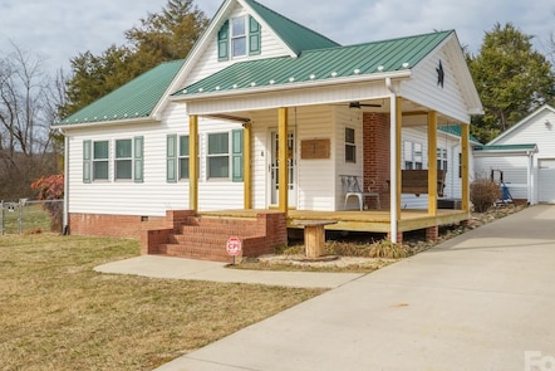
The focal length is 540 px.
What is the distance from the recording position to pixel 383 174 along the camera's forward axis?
1462 cm

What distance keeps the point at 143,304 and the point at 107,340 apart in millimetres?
1514

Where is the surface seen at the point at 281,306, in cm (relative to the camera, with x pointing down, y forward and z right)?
(144, 655, 5)

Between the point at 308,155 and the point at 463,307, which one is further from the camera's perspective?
the point at 308,155

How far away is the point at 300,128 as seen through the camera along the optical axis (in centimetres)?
1357

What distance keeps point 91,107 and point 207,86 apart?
7.35 metres

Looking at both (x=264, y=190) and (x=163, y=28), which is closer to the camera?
(x=264, y=190)

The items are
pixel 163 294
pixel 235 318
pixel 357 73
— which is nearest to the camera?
pixel 235 318

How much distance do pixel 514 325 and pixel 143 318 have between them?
397 centimetres

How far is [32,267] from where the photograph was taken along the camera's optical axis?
10.4 m

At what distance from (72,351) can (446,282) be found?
5014 millimetres

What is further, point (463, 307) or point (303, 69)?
point (303, 69)

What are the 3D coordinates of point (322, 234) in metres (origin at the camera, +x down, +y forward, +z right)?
(0.92, 10.28, 0.84)

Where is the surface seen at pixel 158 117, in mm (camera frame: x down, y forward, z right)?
(-1992, 15533, -3484)

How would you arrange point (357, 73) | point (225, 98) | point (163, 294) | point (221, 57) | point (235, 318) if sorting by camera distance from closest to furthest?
point (235, 318) < point (163, 294) < point (357, 73) < point (225, 98) < point (221, 57)

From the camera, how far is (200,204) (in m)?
15.1

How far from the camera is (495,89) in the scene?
39975mm

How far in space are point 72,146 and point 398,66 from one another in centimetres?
1201

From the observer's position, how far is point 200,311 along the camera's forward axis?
6.49 m

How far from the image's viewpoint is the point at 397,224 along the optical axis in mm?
10456

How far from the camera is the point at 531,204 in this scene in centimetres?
2700

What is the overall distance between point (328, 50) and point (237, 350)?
9.26 m

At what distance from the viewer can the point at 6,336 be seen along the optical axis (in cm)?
570
